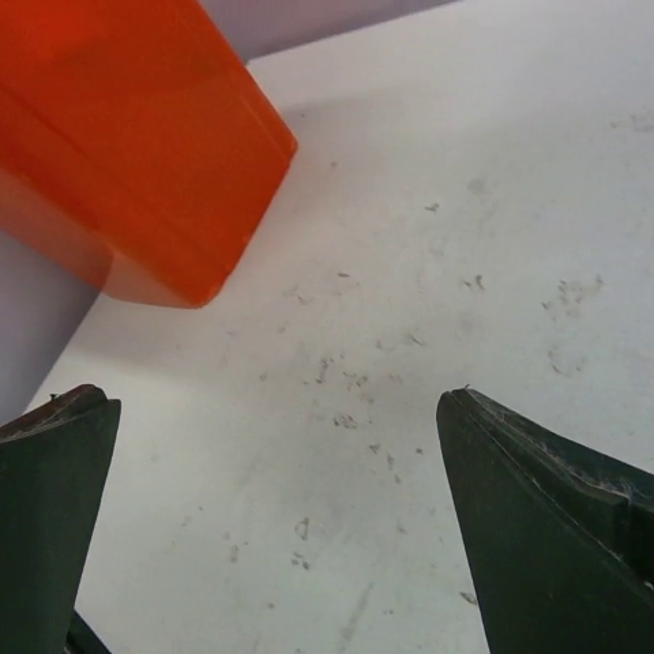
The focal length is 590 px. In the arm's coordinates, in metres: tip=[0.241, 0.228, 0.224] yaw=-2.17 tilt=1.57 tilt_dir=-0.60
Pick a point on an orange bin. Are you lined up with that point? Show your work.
Orange bin: pixel (76, 109)
Going straight down, the gripper lands at: (549, 598)
Gap right in the image ≈ -0.206 m
Gap up in the image ≈ 0.355 m
Image right, in the arm's axes = (cos(yaw), sin(yaw)) = (cos(-2.17), sin(-2.17)) = (-0.564, -0.826)
Image up, in the arm's axes = (-sin(yaw), cos(yaw)) = (0.826, -0.564)
Move = gap right × image right + gap up × image up = -0.206 × (-0.564, -0.826) + 0.355 × (0.826, -0.564) = (0.409, -0.030) m
Goal = tip + move = (0.241, 0.228) + (0.409, -0.030) = (0.650, 0.198) m
Distance to move = √(0.409² + (-0.030)²) = 0.410 m
Lined up (within 0.02 m)? 0.410 ≥ 0.02, so no
